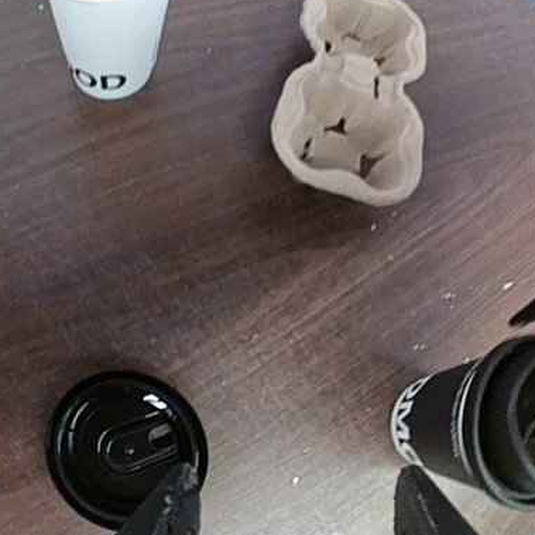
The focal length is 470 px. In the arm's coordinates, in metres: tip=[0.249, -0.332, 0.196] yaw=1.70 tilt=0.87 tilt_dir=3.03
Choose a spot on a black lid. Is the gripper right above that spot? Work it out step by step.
Black lid: pixel (122, 427)
Going straight down, the gripper lands at: (212, 454)
Gap right in the picture ≈ -0.053 m
Gap up in the picture ≈ 0.012 m
Picture right, in the arm's axes = (cos(yaw), sin(yaw)) = (cos(1.70), sin(1.70)) = (-0.129, 0.992)
Picture up, in the arm's axes = (-sin(yaw), cos(yaw)) = (-0.992, -0.129)
Move = gap right × picture right + gap up × picture up = -0.053 × (-0.129, 0.992) + 0.012 × (-0.992, -0.129) = (-0.005, -0.054) m
Goal = tip + move = (0.249, -0.332) + (-0.005, -0.054) = (0.244, -0.386) m
Length of the move = √((-0.005)² + (-0.054)²) = 0.054 m
Lined up (within 0.02 m)? 0.054 ≥ 0.02, so no
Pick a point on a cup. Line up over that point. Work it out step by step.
Cup: pixel (109, 2)
Going straight down, the gripper lands at: (212, 454)
Gap right in the picture ≈ -0.087 m
Gap up in the picture ≈ 0.219 m
Picture right, in the arm's axes = (cos(yaw), sin(yaw)) = (cos(1.70), sin(1.70)) = (-0.129, 0.992)
Picture up, in the arm's axes = (-sin(yaw), cos(yaw)) = (-0.992, -0.129)
Move = gap right × picture right + gap up × picture up = -0.087 × (-0.129, 0.992) + 0.219 × (-0.992, -0.129) = (-0.206, -0.115) m
Goal = tip + move = (0.249, -0.332) + (-0.206, -0.115) = (0.043, -0.447) m
Length of the move = √((-0.206)² + (-0.115)²) = 0.236 m
Already lined up (within 0.02 m)? 0.236 ≥ 0.02, so no
